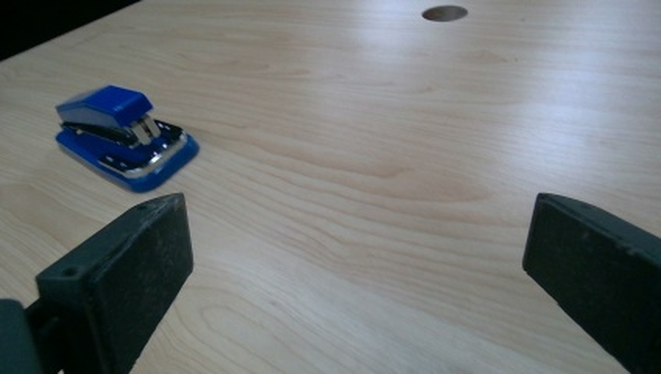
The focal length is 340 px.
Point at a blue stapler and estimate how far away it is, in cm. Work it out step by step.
Location: (136, 148)
Endpoints: (75, 97), (168, 178)
Size in pixels = √((168 - 75)² + (178 - 97)²) = 123 px
Actual size ≈ 9.2 cm
Distance from the camera = focal length × actual size / size in pixels = 340 × 9.2 / 123 = 25.4 cm
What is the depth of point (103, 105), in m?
0.22
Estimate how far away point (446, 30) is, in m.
0.34
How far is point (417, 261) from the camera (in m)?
0.17
